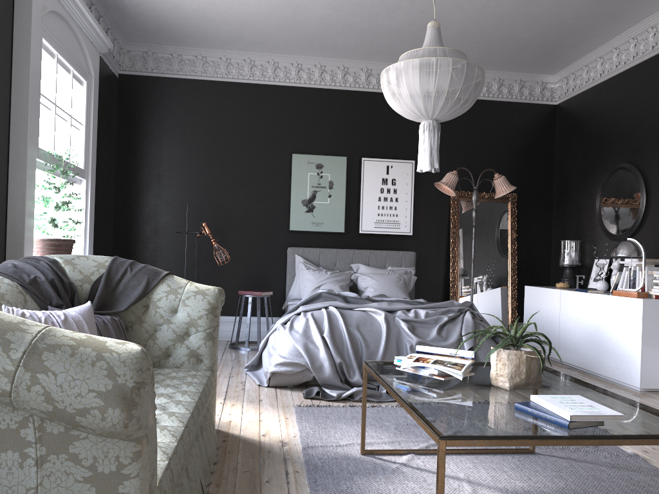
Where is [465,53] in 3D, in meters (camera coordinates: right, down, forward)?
(1.78, -2.68, 7.45)

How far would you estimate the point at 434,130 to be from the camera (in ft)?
14.1

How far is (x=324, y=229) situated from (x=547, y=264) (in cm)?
332

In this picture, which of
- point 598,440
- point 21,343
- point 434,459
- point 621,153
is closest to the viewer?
point 21,343

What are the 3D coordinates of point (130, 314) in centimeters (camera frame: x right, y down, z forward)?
(-127, 36, 364)

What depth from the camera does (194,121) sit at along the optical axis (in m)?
7.71

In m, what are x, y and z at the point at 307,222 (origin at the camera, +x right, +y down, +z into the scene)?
(-0.30, -0.49, 7.86)

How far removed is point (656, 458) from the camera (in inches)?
139

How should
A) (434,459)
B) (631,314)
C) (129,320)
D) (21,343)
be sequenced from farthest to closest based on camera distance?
1. (631,314)
2. (129,320)
3. (434,459)
4. (21,343)

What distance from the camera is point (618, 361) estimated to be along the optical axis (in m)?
5.70

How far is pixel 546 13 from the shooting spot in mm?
6208

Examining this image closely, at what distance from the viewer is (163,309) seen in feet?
12.1

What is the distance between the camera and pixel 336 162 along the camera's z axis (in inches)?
311

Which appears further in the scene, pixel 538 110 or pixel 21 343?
pixel 538 110

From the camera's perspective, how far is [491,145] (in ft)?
27.0

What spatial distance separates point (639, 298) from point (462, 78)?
3058mm

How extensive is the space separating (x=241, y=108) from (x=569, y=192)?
4678 mm

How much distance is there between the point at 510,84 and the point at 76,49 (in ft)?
18.8

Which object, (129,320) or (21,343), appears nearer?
(21,343)

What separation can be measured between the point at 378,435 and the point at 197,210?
4839mm

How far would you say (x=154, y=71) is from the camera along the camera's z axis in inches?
300

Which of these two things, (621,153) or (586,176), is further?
(586,176)

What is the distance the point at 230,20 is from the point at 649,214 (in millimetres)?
5230
